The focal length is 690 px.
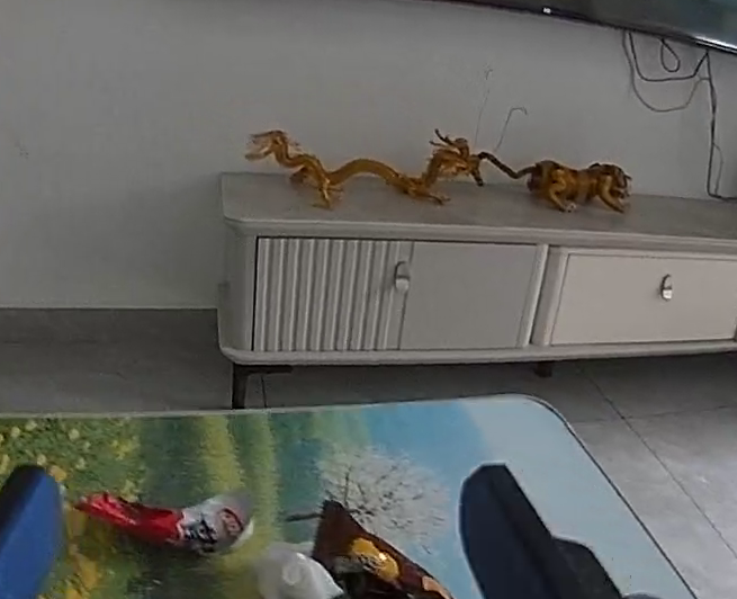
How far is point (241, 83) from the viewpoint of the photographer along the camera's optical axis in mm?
1348

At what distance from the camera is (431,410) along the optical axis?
1.905 feet

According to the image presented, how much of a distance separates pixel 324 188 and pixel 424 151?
292 millimetres

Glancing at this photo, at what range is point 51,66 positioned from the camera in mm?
1266

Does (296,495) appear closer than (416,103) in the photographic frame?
Yes

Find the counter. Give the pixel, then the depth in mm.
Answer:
[518, 431], 563 mm

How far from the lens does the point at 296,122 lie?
4.598ft

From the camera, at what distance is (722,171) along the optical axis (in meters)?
1.72

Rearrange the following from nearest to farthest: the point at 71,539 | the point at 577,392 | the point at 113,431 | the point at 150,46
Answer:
1. the point at 71,539
2. the point at 113,431
3. the point at 150,46
4. the point at 577,392

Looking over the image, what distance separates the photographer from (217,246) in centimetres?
149.2

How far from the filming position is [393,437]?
0.54 meters

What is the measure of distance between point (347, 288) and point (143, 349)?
54.9cm

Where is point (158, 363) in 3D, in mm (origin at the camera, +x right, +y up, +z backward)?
(-463, -142, -1476)

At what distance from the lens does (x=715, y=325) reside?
1.54m

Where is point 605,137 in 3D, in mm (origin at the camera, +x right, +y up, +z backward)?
(590, 387, -1595)

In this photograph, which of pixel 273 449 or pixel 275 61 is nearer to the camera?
pixel 273 449

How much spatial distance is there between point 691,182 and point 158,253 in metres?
1.38

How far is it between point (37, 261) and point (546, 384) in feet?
3.97
